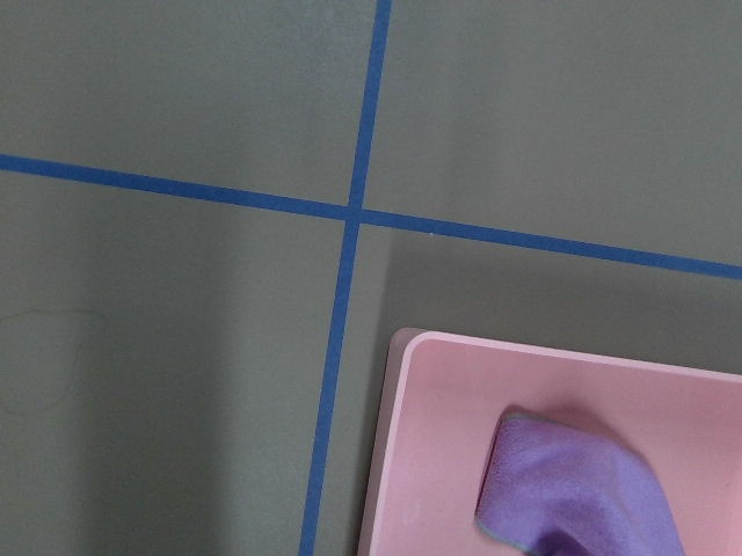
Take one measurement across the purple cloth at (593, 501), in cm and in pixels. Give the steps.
Real span ≈ 14.2 cm
Endpoints: (487, 473), (672, 522)
Apparent span = √((672 - 487)² + (522 - 473)²) = 191 px
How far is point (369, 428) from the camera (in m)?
0.380
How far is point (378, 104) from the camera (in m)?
0.375
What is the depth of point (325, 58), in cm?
36.9
